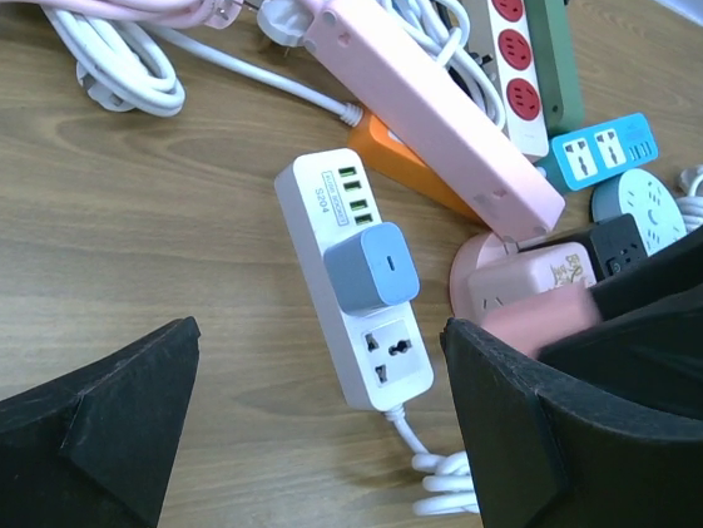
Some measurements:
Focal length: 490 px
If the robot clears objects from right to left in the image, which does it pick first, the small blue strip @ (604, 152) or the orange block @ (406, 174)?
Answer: the small blue strip
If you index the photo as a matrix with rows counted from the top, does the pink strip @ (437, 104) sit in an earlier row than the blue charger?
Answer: yes
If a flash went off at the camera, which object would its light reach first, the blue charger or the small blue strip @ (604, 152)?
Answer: the blue charger
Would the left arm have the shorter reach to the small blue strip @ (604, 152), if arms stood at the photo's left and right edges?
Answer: no
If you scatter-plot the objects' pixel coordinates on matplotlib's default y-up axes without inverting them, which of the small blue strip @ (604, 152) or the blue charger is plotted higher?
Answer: the blue charger
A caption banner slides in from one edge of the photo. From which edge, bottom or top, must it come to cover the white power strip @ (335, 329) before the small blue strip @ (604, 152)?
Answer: bottom
